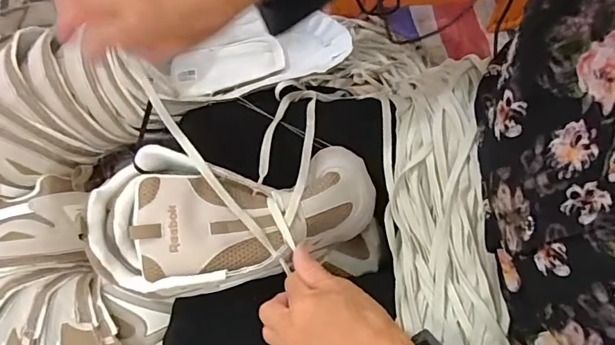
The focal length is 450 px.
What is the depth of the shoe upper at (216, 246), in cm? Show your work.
Edges: (86, 215), (374, 217)
Actual span ≈ 26.9 cm
Span in pixels = sqrt((374 - 86)^2 + (217 - 215)^2) = 288 px
Distance = focal length * actual span / span in pixels = 450 * 26.9 / 288 = 42.0 cm
